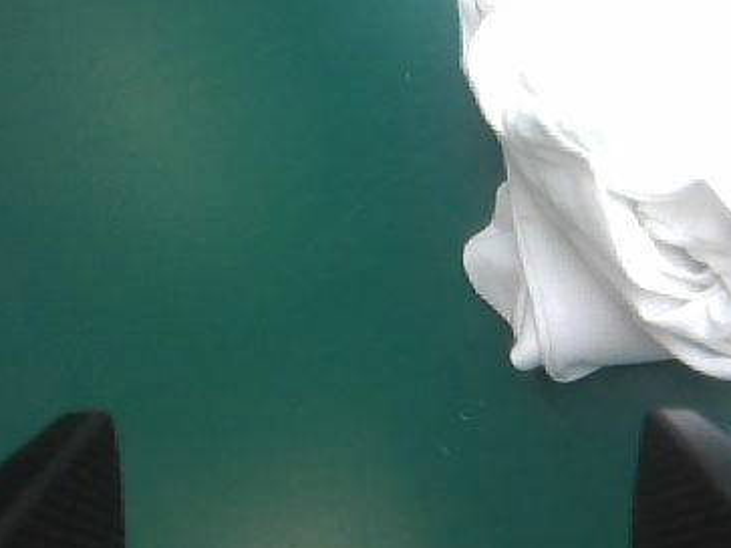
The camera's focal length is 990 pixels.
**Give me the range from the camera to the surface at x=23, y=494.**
9.6 cm

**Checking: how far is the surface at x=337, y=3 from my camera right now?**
38.7 cm

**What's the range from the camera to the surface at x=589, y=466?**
33.7 cm

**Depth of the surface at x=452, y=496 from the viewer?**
35.1 cm

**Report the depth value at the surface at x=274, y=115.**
39.0 cm

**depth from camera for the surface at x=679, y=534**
10.6 cm

